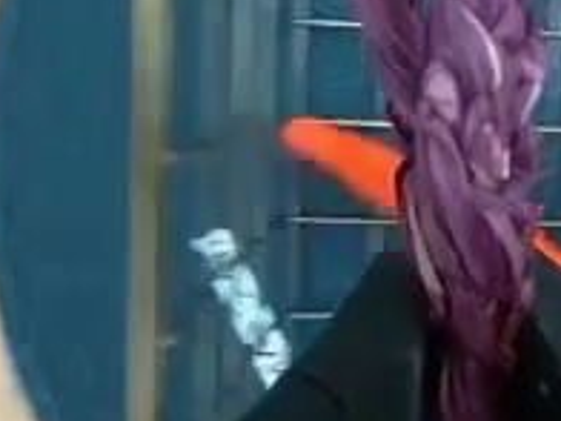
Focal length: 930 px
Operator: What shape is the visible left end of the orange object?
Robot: Tapered, with a blunt tip
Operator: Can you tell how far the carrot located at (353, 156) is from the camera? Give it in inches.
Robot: 10.1 in
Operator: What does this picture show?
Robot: A purple braided item is in front of an orange tapered object and a dark gripper, with a pale lumpy strip and thin metal wires over a blue background.
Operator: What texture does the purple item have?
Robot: Braided, overlapping strands
